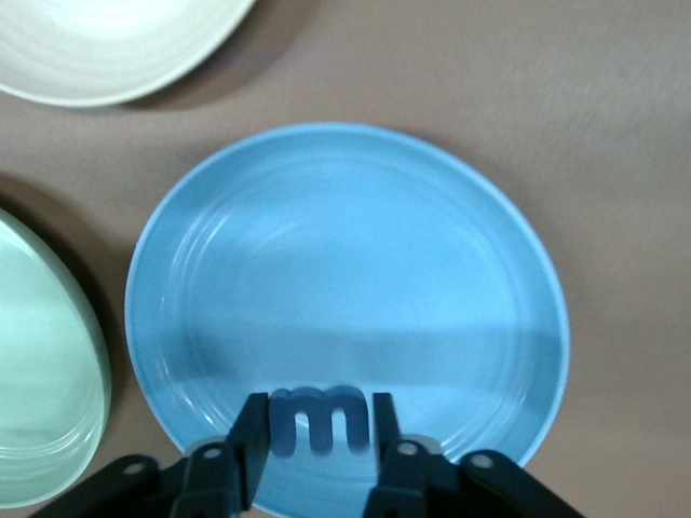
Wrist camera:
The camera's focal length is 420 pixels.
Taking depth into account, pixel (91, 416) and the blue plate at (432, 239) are 8.0 in apart.
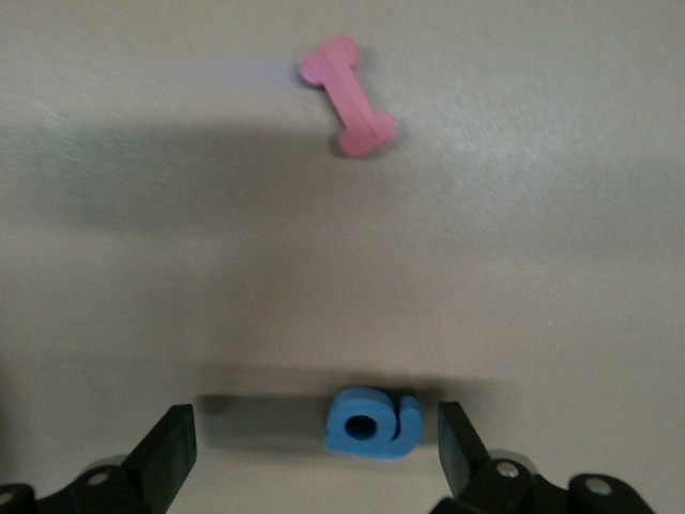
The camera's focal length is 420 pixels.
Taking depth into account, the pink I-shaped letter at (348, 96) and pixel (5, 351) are 5.7 in apart.
